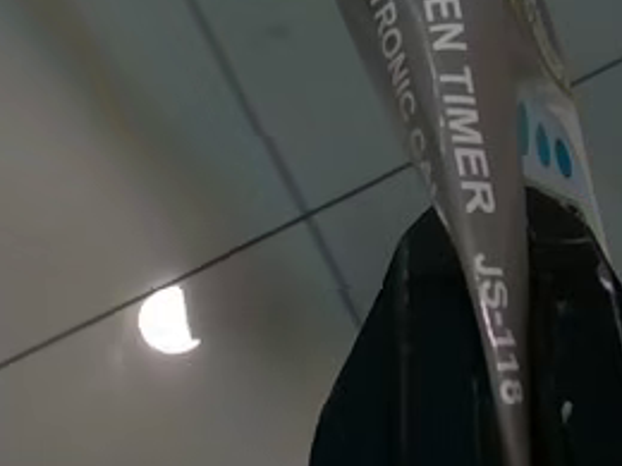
In this photo, of point (199, 249) and point (604, 350), the more distant one is point (199, 249).
The distance of point (312, 154) from point (505, 280) is about 29 inches.
Point (22, 342) sits 30 inches from the camera.
The range from the camera to point (434, 173) is 3 inches.
In this image, the depth of point (455, 72) is roughly 3 inches.
Of point (505, 280) and point (312, 154), the shallower in depth is point (505, 280).
The distance of point (199, 249) from point (434, 173) is about 28 inches.
